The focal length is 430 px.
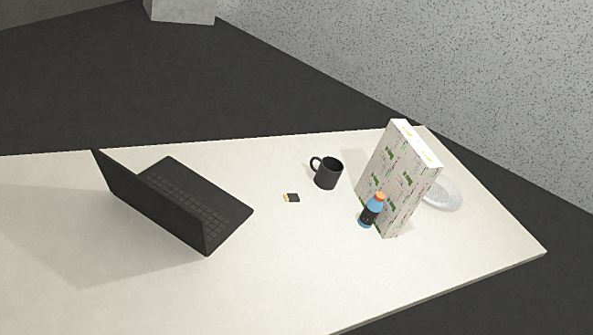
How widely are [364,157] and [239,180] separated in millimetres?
503

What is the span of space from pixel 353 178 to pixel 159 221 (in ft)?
2.17

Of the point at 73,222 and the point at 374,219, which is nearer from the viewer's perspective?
the point at 73,222

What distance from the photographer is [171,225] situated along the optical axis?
101.0cm

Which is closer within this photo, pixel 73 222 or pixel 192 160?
pixel 73 222

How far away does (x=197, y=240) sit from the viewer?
98.0cm

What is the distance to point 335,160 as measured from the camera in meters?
1.36

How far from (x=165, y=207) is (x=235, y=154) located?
44.5 cm

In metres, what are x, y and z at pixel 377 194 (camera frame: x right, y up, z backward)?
(0.233, -0.078, -1.211)

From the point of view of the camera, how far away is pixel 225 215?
3.737ft

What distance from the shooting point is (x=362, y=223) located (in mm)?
1265

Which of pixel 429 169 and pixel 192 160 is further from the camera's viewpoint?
pixel 192 160

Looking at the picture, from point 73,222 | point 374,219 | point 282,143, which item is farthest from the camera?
point 282,143

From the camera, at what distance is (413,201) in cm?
116.5

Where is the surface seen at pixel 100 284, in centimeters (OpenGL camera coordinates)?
(-41.6, -25.0, -91.5)

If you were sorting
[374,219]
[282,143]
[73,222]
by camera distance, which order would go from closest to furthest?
[73,222] → [374,219] → [282,143]

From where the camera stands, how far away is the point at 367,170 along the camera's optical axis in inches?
51.75

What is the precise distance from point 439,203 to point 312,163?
47.7cm

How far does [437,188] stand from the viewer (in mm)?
1527

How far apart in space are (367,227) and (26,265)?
2.822 ft

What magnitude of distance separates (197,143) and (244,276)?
49.7 centimetres

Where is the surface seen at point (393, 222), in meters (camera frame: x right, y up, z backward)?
(0.278, -0.157, -1.208)

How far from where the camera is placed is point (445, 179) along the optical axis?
5.133 feet
